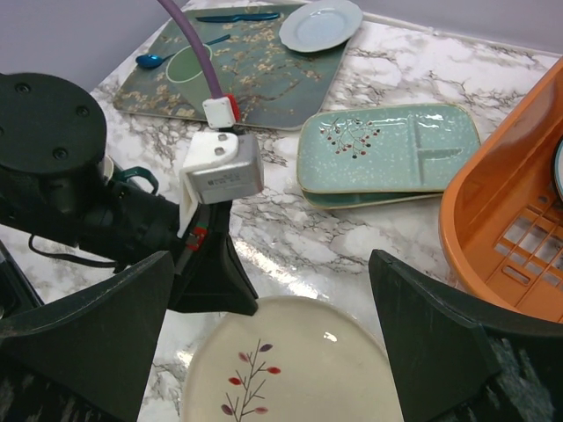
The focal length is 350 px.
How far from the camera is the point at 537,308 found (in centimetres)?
32.6

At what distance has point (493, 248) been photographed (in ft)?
1.18

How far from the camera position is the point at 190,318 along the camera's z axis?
1.434 feet

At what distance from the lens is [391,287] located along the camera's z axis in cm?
12.0

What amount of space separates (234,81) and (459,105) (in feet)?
1.25

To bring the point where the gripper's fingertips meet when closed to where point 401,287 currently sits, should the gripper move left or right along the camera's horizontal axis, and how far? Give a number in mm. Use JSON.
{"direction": "right", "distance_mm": 43}

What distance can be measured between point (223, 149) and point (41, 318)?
0.472 feet

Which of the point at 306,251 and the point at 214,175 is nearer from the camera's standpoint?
the point at 214,175

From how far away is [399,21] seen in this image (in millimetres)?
599

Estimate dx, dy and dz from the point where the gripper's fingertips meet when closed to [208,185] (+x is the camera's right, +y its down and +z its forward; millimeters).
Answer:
(-40, -36, 59)

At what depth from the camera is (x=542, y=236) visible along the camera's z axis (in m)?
0.35

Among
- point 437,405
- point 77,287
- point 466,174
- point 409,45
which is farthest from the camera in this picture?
point 409,45

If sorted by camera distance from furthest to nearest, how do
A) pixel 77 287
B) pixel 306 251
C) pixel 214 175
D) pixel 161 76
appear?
pixel 161 76, pixel 77 287, pixel 306 251, pixel 214 175

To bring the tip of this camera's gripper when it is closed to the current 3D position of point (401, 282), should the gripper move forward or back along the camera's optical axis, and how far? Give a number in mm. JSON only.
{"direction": "back", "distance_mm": 41}

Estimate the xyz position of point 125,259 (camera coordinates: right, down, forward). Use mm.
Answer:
(-113, 34, 246)

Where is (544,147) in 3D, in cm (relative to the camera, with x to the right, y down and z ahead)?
(28.2, -7.1, 36.9)

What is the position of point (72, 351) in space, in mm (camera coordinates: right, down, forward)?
(-49, 32, 79)

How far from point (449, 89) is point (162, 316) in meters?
0.51

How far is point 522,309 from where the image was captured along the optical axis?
32.9 cm

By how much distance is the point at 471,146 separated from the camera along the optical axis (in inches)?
16.06

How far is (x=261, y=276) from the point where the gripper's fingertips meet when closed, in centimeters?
29.6

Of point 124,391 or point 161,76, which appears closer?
point 124,391

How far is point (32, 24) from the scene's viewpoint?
0.68 metres

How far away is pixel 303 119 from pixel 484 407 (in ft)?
1.67

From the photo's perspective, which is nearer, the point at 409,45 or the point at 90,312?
the point at 90,312

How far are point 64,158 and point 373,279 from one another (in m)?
0.15

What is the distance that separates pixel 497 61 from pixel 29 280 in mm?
794
